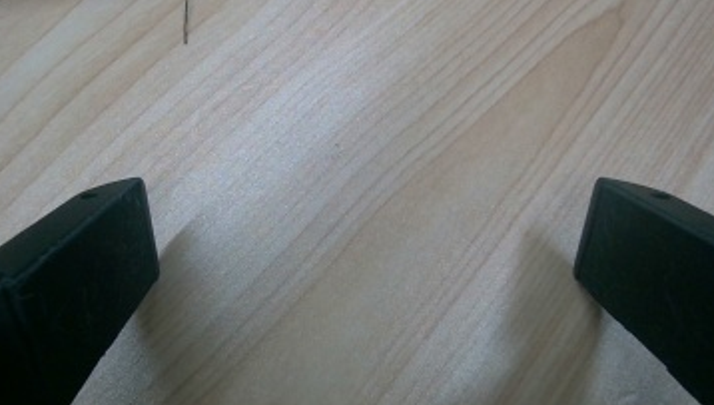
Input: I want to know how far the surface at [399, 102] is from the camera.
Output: 11.3 centimetres
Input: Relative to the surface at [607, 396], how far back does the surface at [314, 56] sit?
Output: 2.9 centimetres
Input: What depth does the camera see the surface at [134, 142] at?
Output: 10.4 centimetres
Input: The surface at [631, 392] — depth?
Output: 8.9 centimetres
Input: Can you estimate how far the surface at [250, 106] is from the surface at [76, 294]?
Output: 6.4 centimetres
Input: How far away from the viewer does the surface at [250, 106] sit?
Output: 11.0 centimetres
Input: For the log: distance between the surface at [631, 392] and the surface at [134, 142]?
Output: 12.3 centimetres
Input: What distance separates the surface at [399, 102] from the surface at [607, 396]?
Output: 7.9 centimetres
